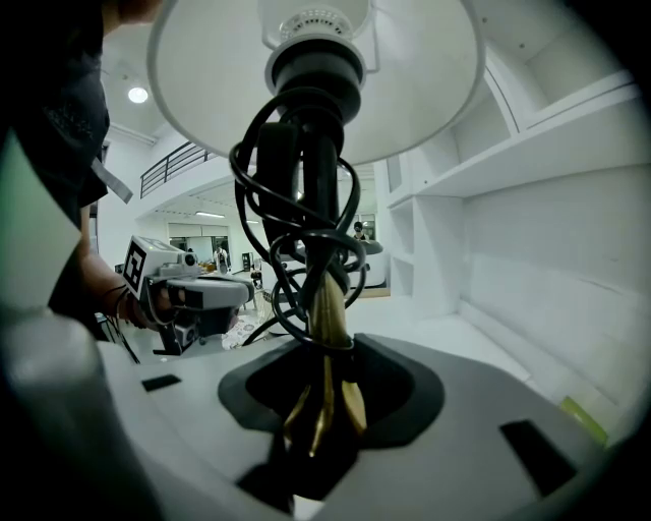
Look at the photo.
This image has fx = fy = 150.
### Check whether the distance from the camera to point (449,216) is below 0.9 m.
Yes.

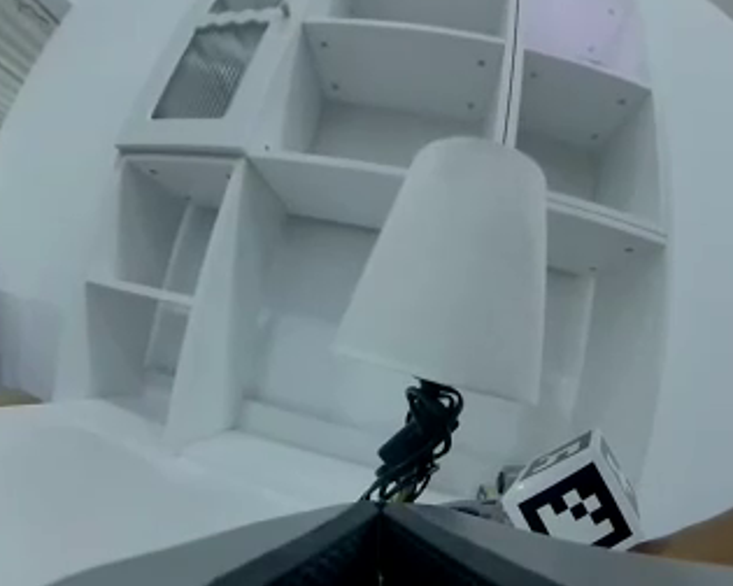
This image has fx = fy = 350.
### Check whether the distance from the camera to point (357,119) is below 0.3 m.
No.

